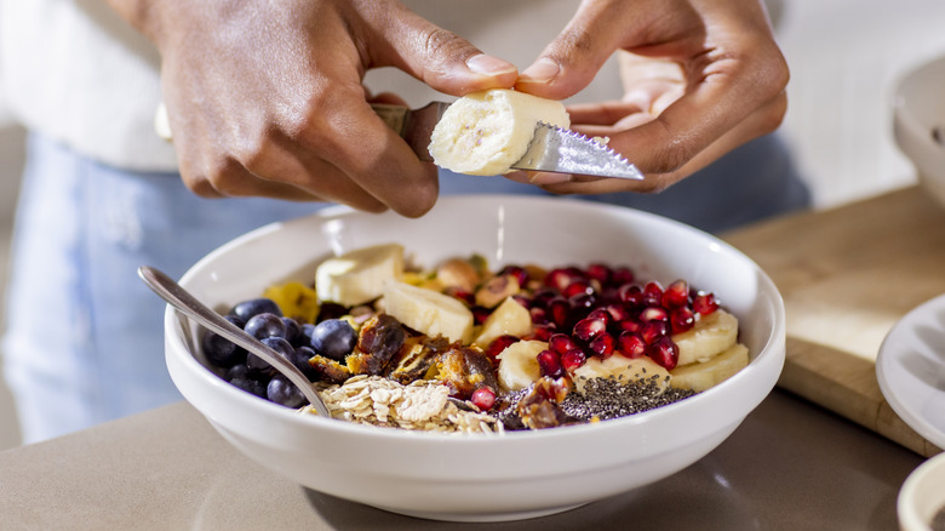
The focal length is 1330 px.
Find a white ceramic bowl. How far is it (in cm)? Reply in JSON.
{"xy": [485, 458], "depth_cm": 39.9}
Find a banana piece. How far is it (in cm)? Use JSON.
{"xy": [491, 130], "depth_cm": 48.4}
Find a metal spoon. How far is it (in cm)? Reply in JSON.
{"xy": [228, 331], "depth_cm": 47.3}
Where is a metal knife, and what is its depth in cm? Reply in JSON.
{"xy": [538, 153], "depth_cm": 47.8}
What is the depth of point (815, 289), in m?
0.614
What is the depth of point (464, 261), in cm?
59.7
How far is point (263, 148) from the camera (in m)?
0.515
